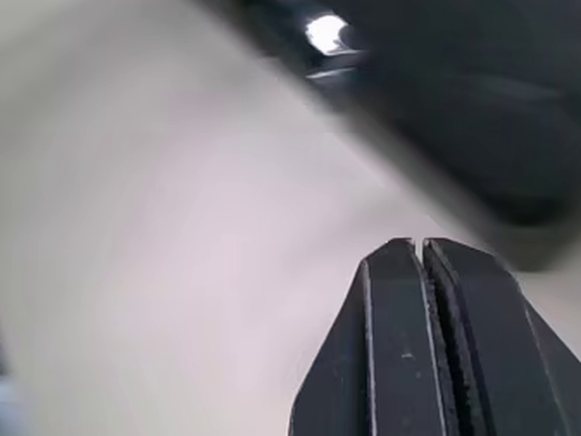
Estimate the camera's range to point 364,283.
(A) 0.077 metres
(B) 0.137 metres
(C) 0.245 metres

(A)

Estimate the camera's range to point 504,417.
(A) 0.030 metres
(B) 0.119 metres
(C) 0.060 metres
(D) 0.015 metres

(C)

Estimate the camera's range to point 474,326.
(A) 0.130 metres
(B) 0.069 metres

(B)

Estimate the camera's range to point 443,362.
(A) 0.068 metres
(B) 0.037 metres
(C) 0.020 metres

(A)

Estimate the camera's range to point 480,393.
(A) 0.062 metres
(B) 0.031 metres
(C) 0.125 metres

(A)

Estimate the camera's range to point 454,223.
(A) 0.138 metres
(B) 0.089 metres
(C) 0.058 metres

(A)

